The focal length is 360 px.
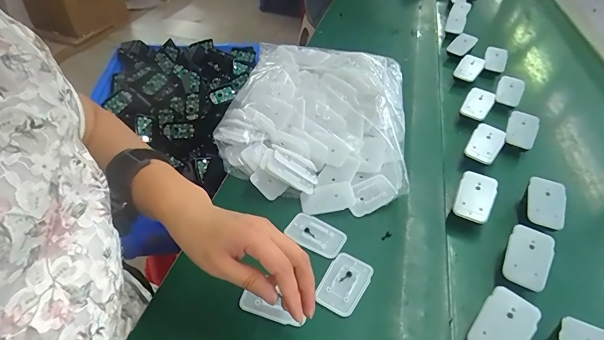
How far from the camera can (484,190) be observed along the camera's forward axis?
464 mm

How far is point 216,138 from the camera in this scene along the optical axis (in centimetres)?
51.8

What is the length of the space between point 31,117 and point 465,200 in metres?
0.447

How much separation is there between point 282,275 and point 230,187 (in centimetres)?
23.2

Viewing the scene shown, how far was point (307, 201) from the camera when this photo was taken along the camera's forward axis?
470 millimetres

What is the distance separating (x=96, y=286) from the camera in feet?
0.762

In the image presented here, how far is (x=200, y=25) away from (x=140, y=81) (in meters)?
1.432

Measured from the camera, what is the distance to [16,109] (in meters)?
0.201

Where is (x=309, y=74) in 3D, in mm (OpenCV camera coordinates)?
(12, -154, 584)

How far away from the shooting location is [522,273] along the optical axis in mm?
389

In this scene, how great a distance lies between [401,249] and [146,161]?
296 mm

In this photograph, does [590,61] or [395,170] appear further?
[590,61]

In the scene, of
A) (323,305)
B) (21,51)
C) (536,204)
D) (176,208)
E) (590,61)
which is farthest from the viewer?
(590,61)

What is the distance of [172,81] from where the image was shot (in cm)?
84.9

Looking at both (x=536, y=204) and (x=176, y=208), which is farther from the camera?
(x=536, y=204)

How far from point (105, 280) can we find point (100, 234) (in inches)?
1.23

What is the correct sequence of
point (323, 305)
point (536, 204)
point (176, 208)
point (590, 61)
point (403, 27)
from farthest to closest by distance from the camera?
point (403, 27), point (590, 61), point (536, 204), point (323, 305), point (176, 208)

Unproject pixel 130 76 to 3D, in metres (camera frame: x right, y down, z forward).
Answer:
(-0.402, -0.218, 0.851)

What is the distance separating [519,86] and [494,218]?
28.8cm

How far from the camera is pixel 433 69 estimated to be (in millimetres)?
797

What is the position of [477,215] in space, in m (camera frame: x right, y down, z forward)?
(0.216, 0.056, 0.448)

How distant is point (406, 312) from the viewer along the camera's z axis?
372 mm

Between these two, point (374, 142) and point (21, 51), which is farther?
point (374, 142)
